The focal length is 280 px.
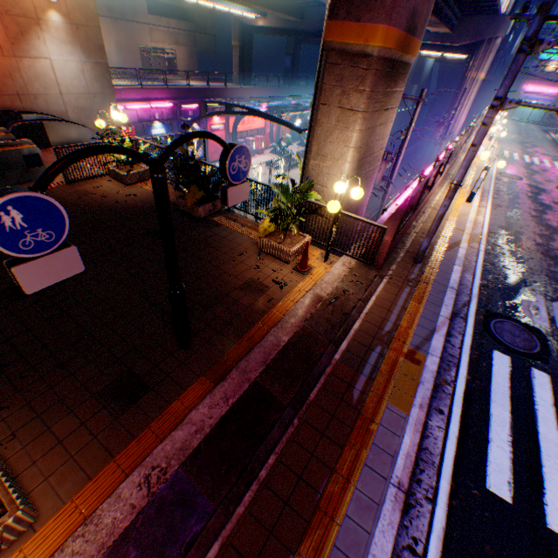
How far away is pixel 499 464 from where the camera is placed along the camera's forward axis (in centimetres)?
441

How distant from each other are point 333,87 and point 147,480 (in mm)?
8267

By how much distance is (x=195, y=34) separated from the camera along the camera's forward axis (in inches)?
1763

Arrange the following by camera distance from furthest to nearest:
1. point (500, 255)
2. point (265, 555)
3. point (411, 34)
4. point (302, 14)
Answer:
point (302, 14) → point (500, 255) → point (411, 34) → point (265, 555)

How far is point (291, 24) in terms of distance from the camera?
34.1 m

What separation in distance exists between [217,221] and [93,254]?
135 inches

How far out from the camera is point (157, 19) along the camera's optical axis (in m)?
39.5

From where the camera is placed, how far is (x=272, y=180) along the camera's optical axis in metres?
29.8

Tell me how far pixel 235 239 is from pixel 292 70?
186ft

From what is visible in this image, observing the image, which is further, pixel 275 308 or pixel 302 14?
pixel 302 14

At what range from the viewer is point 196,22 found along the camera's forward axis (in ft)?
145

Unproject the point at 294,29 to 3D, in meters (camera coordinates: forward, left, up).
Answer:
(34.12, -1.93, 30.51)

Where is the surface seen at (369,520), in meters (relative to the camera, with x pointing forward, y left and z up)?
(3.52, -1.14, -3.04)

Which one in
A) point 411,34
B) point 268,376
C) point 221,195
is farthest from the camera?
point 411,34

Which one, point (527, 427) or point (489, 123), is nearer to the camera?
point (527, 427)

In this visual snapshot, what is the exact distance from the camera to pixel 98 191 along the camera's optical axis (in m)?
9.44

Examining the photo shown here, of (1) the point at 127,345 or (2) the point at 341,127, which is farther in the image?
(2) the point at 341,127

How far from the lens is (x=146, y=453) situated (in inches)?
144

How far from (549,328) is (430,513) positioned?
6107mm

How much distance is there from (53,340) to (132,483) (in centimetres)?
294

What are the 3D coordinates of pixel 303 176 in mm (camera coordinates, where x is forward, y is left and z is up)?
(8318, -730, 3039)

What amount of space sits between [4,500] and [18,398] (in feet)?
5.37

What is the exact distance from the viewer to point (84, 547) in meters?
2.90
